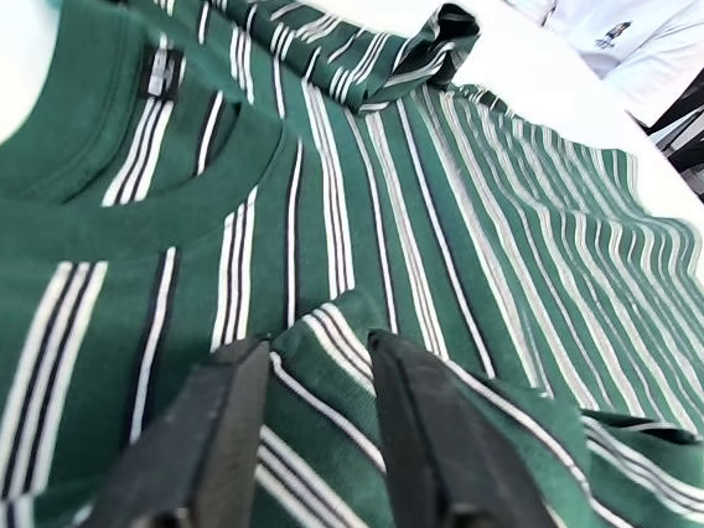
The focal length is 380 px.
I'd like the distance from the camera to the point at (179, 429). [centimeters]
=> 6.0
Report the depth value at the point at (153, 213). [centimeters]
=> 11.7
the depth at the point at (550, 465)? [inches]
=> 4.4
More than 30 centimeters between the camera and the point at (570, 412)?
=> no
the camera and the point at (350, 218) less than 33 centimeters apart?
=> yes
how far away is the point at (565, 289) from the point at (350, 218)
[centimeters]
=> 14.4
